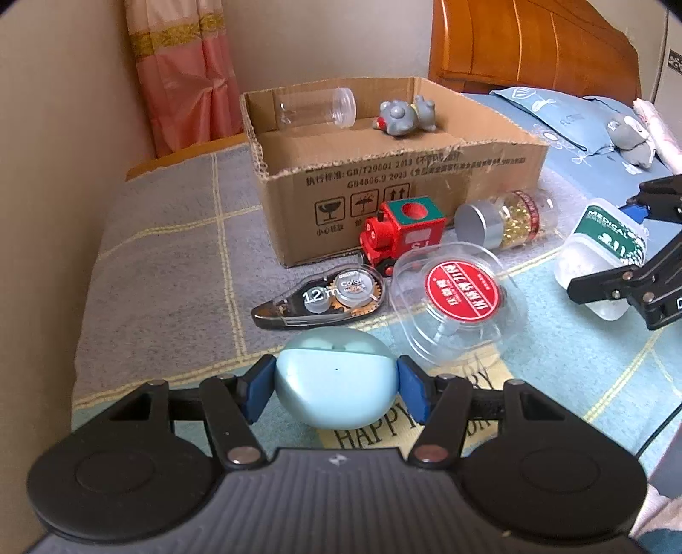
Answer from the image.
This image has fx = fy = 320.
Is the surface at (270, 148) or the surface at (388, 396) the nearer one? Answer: The nearer one is the surface at (388, 396).
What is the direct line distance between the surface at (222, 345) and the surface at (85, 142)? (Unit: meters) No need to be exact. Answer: Best guess: 0.38m.
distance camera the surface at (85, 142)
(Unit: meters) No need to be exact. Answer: That's 0.30m.
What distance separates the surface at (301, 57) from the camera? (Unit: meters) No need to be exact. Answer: It's 0.82m away.
